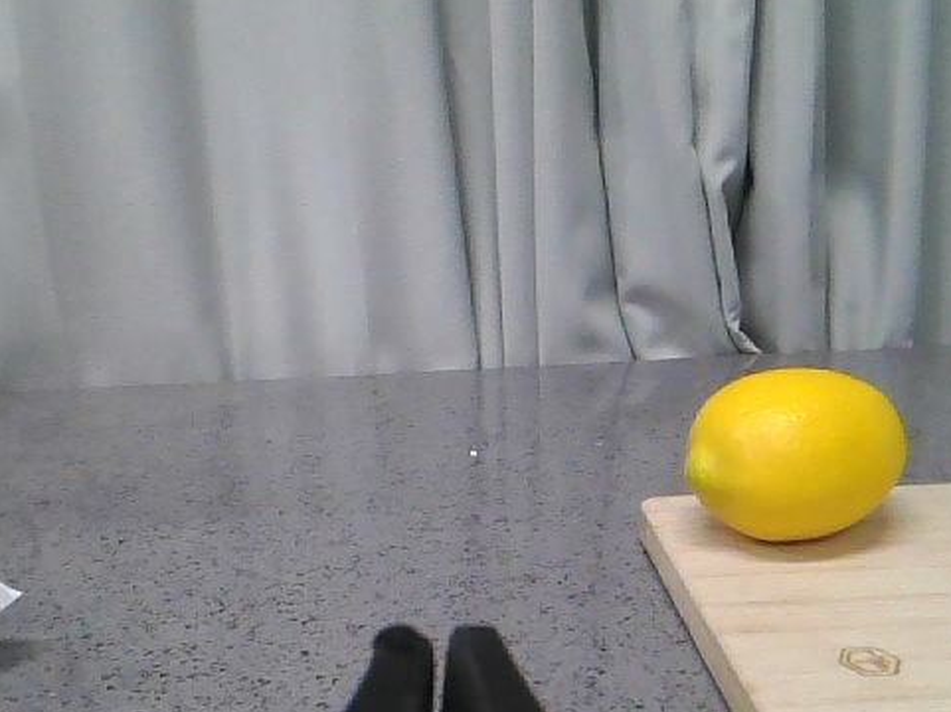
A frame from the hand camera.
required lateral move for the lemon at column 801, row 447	Right
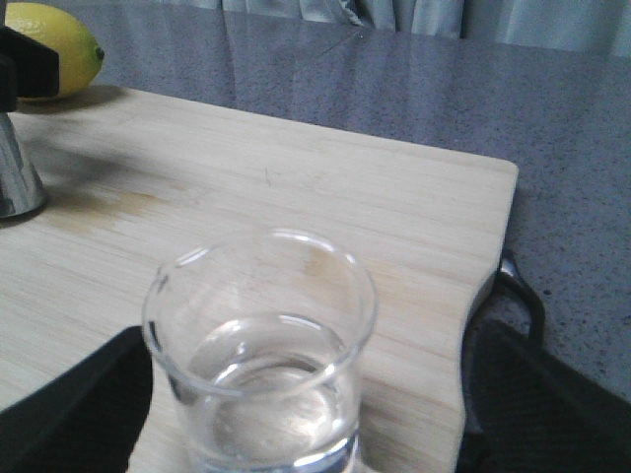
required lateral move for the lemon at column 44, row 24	Left
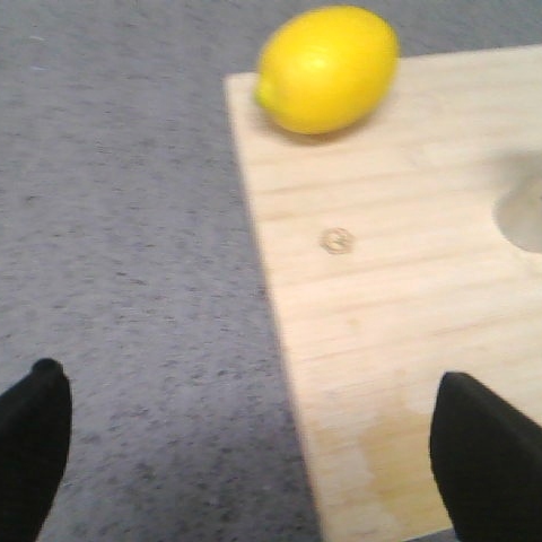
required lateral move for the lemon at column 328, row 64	Right
